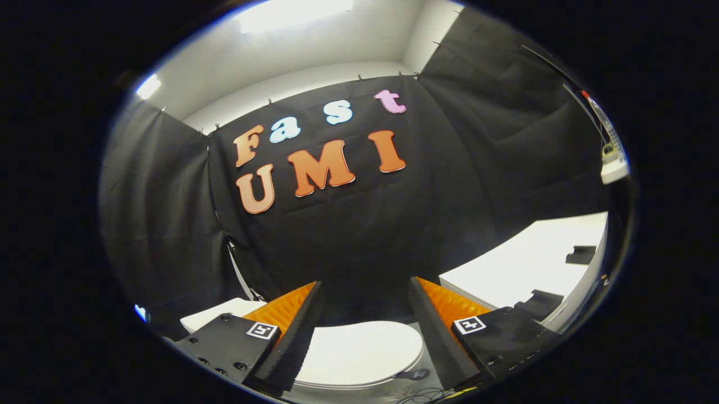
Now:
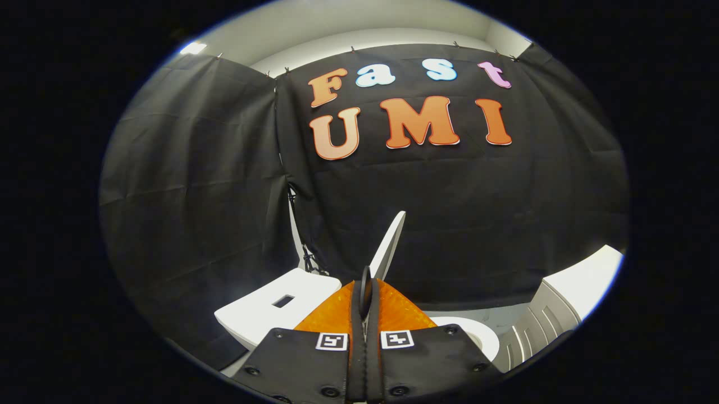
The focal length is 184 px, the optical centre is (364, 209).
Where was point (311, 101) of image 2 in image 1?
[236, 161]
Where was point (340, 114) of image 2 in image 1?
[258, 172]
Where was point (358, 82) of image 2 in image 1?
[271, 138]
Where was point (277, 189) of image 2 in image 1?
[218, 243]
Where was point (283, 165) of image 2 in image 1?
[220, 221]
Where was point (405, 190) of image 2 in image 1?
[318, 229]
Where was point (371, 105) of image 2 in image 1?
[281, 160]
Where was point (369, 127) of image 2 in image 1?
[282, 179]
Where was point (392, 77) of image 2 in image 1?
[298, 129]
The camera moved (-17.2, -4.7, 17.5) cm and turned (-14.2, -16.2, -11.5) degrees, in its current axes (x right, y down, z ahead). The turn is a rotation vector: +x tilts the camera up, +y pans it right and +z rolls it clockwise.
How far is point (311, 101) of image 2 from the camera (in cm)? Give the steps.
In image 1: (236, 161)
Lens distortion: too large to triangulate
Depth by eye ≈ 100.6 cm
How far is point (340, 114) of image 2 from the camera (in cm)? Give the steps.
In image 1: (258, 172)
Lens distortion: too large to triangulate
Depth by eye ≈ 95.3 cm
